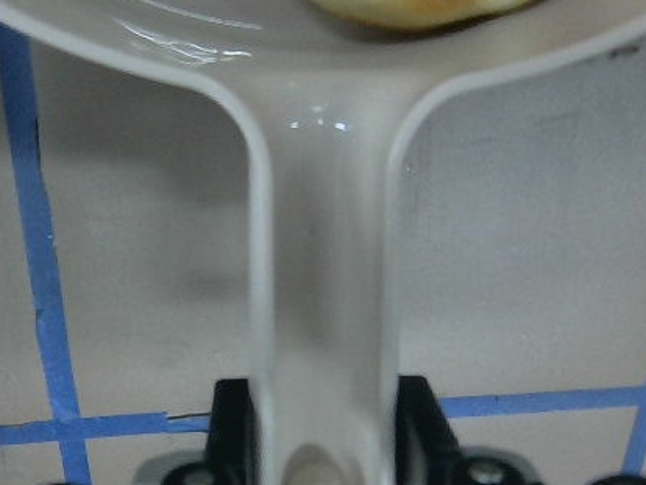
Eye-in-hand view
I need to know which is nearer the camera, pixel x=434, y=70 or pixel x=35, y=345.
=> pixel x=434, y=70
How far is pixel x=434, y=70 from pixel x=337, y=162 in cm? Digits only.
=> 2.7
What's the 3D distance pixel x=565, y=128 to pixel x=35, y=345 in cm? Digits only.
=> 19.8
